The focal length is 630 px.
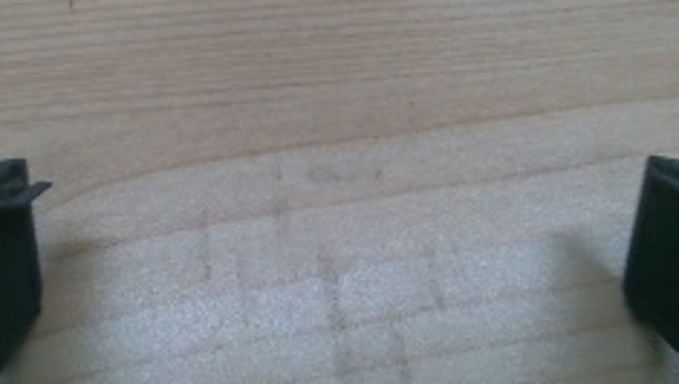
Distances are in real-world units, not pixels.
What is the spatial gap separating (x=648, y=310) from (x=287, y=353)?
5.3 centimetres

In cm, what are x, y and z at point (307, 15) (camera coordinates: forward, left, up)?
(12.0, 0.6, 3.4)

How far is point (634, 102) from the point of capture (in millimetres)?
119

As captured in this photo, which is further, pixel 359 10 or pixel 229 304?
pixel 359 10

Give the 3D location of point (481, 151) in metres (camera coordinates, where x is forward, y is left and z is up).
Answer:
(0.112, -0.024, 0.007)

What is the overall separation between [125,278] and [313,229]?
1.22 inches

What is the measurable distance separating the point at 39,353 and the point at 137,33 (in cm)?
6.0

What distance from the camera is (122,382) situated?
91 millimetres

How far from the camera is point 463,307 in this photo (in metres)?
0.10

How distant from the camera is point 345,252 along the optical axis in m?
0.10

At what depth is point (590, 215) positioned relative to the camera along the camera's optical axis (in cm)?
11.0

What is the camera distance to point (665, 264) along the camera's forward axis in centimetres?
8.4

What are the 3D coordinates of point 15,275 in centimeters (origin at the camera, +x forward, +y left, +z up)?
(7.4, 4.0, -1.0)

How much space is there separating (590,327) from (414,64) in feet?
0.17

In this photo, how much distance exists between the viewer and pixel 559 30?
124 millimetres

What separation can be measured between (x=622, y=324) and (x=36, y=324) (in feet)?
0.29

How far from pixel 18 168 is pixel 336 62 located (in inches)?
2.37

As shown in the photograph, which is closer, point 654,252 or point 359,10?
point 654,252

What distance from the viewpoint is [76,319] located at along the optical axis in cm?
9.4

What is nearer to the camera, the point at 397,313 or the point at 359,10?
the point at 397,313

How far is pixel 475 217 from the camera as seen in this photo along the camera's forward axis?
0.11 metres
